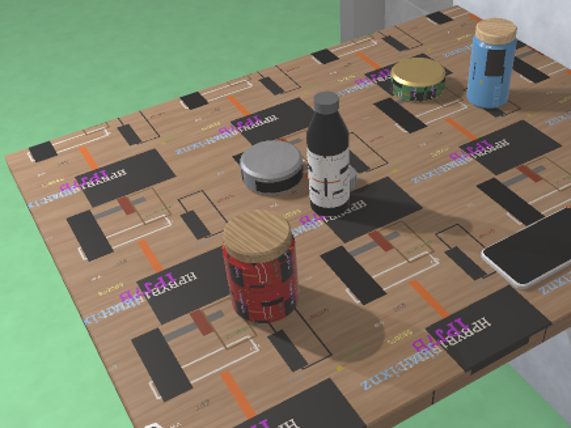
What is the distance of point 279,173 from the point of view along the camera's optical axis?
972 millimetres

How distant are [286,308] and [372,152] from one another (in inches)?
13.06

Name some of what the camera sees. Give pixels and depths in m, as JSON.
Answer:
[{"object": "jar", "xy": [491, 63], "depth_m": 1.060}, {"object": "bottle", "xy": [328, 157], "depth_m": 0.891}, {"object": "can", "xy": [417, 80], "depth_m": 1.124}]

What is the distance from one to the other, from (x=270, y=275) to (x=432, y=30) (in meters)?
0.727

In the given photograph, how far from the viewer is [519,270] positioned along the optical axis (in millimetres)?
845

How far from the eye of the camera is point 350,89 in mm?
1183

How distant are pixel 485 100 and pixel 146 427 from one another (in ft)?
2.278

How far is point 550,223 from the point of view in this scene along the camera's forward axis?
0.902 metres

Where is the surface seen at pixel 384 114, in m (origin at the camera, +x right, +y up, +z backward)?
(0.152, 0.152, -1.123)

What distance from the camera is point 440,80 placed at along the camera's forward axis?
1127 mm

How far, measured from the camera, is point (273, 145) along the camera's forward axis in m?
1.019

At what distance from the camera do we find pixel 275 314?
80.9 cm

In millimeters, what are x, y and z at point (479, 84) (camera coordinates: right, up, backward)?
(290, 192, -1089)

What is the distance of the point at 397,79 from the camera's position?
1.135 meters

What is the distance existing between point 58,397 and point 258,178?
99.4 cm
